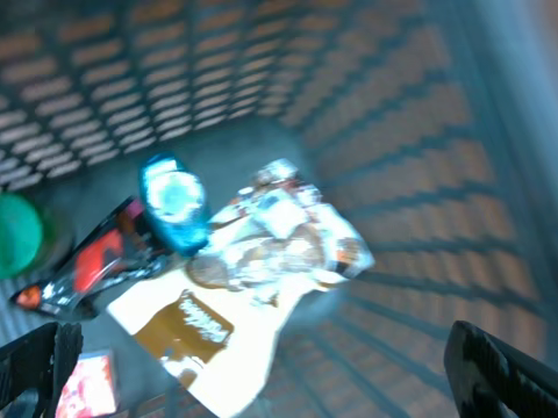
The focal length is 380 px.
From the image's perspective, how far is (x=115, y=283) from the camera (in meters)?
0.361

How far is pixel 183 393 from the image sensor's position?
0.345 meters

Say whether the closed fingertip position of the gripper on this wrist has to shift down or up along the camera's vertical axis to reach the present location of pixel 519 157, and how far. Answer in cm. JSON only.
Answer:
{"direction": "up", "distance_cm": 6.0}

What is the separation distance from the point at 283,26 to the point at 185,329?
0.261 metres

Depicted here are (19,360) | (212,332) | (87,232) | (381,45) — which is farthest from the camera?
(87,232)

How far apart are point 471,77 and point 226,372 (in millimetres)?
282

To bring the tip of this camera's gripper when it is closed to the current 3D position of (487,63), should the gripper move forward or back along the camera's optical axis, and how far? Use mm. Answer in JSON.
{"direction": "forward", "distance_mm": 95}

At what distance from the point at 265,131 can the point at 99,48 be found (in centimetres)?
22.0

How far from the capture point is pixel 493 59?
0.187 m

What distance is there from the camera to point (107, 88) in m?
0.247

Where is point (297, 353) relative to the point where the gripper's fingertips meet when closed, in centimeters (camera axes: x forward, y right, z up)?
(25.5, 2.2, -10.0)

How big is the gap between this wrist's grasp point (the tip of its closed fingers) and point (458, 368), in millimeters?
49

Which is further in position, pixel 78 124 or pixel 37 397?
pixel 78 124

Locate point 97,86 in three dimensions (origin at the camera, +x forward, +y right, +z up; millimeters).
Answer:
(239, -119, 80)

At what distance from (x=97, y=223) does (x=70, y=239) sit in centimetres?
2.9

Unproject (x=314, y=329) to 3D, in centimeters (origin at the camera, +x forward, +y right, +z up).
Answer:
(38.2, 3.5, -12.1)

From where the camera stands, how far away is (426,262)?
0.281m

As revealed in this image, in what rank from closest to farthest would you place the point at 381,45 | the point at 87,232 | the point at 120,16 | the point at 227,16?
the point at 120,16 → the point at 227,16 → the point at 381,45 → the point at 87,232

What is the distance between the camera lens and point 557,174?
185 mm

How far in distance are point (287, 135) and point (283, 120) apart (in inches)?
0.72

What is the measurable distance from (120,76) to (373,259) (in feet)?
0.834

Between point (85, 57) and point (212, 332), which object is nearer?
point (85, 57)

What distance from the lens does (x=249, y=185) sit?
40.1 cm

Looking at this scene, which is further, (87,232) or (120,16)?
(87,232)

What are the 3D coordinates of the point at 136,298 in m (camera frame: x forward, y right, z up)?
(0.350, -0.135, -0.086)

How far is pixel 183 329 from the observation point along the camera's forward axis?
335 millimetres

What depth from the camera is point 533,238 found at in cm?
19.8
